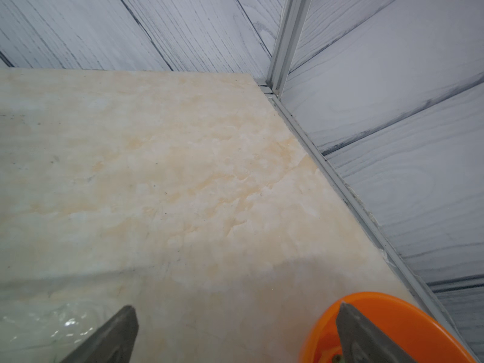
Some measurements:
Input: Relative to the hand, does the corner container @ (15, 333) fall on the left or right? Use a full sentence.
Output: To center on the corner container @ (15, 333), the arm must translate left.
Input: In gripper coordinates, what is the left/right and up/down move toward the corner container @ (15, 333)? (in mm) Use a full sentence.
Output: The in-plane displacement from the gripper axis to the corner container @ (15, 333) amounts to 131 mm left and 34 mm down.
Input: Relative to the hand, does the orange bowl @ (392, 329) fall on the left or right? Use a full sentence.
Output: To center on the orange bowl @ (392, 329), the arm must translate right.
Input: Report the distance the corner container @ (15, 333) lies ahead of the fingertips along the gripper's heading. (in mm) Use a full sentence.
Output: Along the tool axis, the corner container @ (15, 333) sits beyond the tool tip by 7 mm.
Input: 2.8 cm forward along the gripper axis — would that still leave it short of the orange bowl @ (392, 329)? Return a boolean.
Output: false
